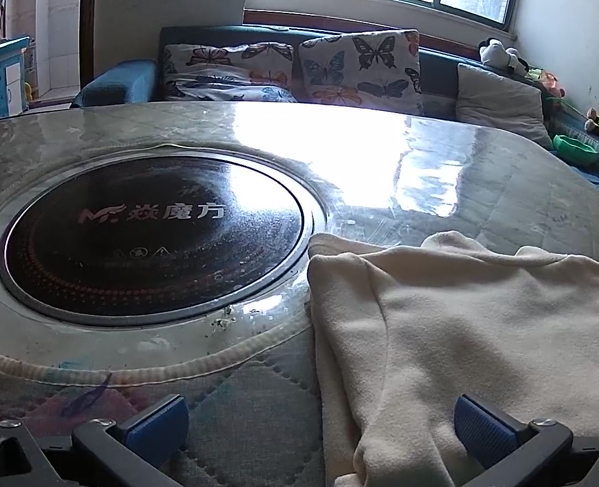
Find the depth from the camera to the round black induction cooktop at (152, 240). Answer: I'd estimate 257 mm.
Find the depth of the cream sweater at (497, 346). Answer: I'd estimate 162 mm.
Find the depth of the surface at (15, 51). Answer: I'd estimate 2227 mm.
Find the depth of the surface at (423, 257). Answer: I'd estimate 215 mm.
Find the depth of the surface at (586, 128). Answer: I'd estimate 1816 mm.
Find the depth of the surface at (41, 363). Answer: I'd estimate 161 mm.
